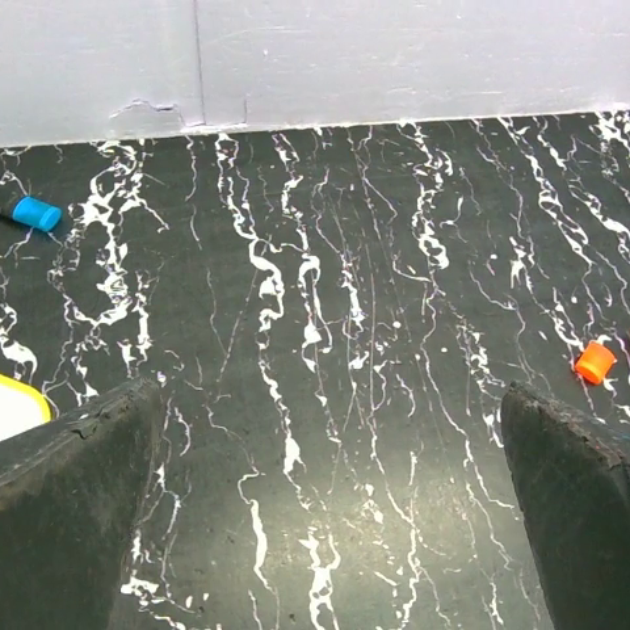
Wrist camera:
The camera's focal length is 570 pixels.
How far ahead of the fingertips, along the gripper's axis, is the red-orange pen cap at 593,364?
About 21.9 cm, forward only.

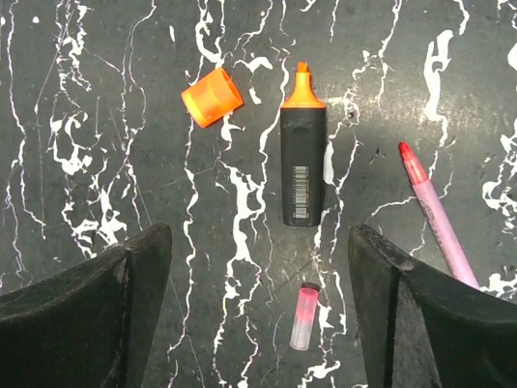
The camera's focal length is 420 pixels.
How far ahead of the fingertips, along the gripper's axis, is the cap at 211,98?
About 12.4 cm, forward only.

